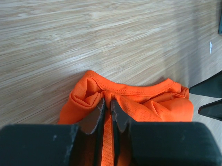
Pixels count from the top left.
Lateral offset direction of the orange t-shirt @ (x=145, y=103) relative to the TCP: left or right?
right
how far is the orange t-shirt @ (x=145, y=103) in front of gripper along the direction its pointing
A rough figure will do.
approx. 1 cm
